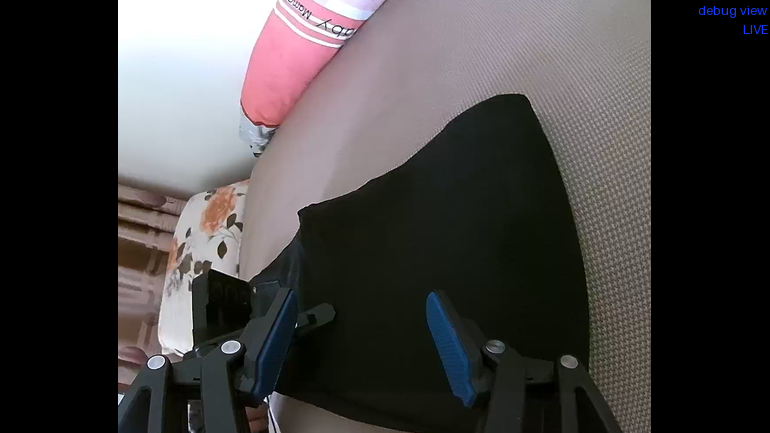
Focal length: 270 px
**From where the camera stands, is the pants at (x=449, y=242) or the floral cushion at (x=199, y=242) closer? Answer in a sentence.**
The pants are nearer.

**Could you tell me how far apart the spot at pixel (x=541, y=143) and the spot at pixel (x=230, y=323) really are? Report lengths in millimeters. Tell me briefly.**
Just about 318 mm.

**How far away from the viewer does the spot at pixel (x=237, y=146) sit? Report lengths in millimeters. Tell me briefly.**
Somewhere near 781 mm.

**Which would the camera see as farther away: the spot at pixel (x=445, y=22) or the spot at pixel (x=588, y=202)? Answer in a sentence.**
It's the spot at pixel (x=445, y=22).

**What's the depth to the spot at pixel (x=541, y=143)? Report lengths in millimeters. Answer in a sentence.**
The depth is 140 mm.

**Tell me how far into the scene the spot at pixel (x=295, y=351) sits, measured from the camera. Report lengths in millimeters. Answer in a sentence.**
Its depth is about 275 mm.

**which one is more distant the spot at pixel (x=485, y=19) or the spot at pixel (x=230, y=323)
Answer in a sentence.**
The spot at pixel (x=230, y=323) lies farther out.

